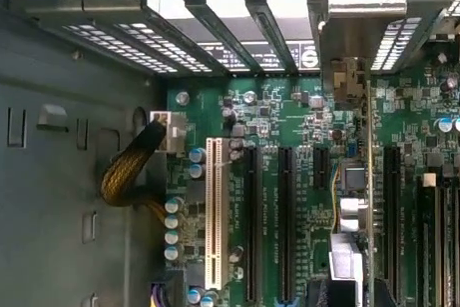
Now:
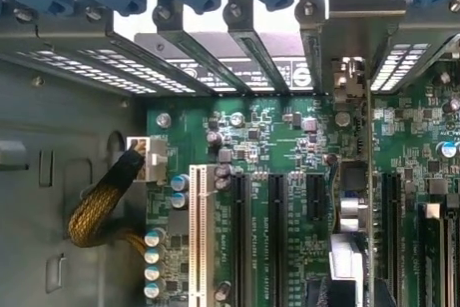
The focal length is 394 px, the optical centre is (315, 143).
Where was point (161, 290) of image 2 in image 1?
[179, 254]
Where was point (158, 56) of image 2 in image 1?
[182, 32]
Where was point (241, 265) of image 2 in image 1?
[253, 230]
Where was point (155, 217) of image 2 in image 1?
[174, 187]
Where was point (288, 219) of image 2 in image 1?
[296, 189]
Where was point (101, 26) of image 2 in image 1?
[137, 1]
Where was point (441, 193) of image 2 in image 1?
[438, 165]
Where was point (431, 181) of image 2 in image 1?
[429, 155]
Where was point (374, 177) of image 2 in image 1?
[376, 152]
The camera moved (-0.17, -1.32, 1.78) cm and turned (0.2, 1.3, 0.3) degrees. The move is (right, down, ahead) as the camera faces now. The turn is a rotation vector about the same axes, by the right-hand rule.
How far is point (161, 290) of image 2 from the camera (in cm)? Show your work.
In image 1: (179, 254)
Lens distortion: small
Corrected for the turn = (179, 254) rotated by (-0.2, -1.3, -0.3) degrees = (169, 257)
Disparity in y = 257 − 290 = -33 px
Pixels from centre = 257 − 143 = 114 px
Depth = (focal length × move down − pixels from centre × move ahead) ÷ disparity = (394 × (-1.32) − 114 × 1.78) ÷ (-33) = (-520.08 − 202.92) ÷ (-33) = -723 ÷ (-33) = 21.9 cm
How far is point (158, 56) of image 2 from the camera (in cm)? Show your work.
In image 1: (182, 32)
Lens distortion: small
Corrected for the turn = (182, 32) rotated by (-0.2, -1.3, -0.3) degrees = (172, 33)
Disparity in y = 33 − 56 = -23 px
Pixels from centre = 33 − 143 = -110 px
Depth = (focal length × move down − pixels from centre × move ahead) ÷ disparity = (394 × (-1.32) − (-110) × 1.78) ÷ (-23) = (-520.08 − (-195.8)) ÷ (-23) = -324.28 ÷ (-23) = 14.1 cm
